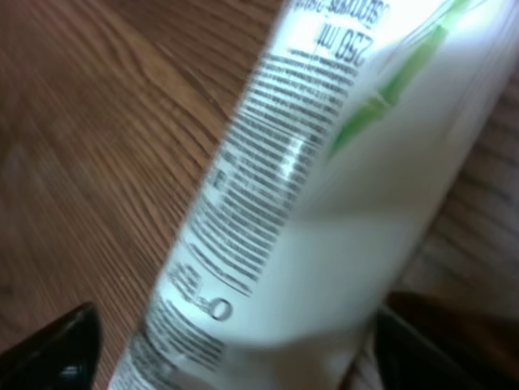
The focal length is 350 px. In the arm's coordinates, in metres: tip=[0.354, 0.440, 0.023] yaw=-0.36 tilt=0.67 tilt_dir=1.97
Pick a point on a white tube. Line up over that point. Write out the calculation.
White tube: at (382, 74)
Where the gripper would land: (235, 322)
Offset right in the image ≈ 0.039 m
Offset up in the image ≈ 0.056 m
Image right, in the arm's axes = (cos(yaw), sin(yaw)) = (cos(-0.36), sin(-0.36)) = (0.936, -0.352)
Image up, in the arm's axes = (-sin(yaw), cos(yaw)) = (0.352, 0.936)
Move = offset right × image right + offset up × image up = 0.039 × (0.936, -0.352) + 0.056 × (0.352, 0.936) = (0.056, 0.039) m
Goal = tip + move = (0.354, 0.440) + (0.056, 0.039) = (0.410, 0.479) m
Distance to move = √(0.056² + 0.039²) = 0.068 m
Lined up already (within 0.02 m)? 0.068 ≥ 0.02, so no
